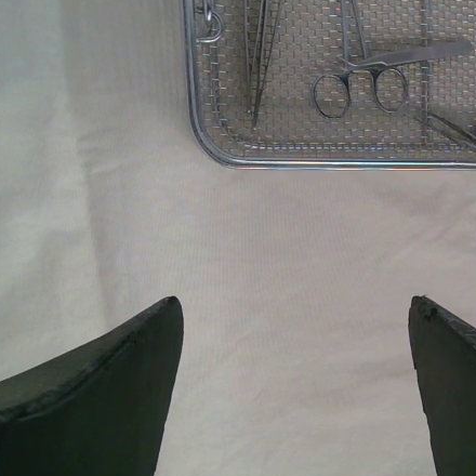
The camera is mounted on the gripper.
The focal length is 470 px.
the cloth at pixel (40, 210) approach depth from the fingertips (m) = 0.112
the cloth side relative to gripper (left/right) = left
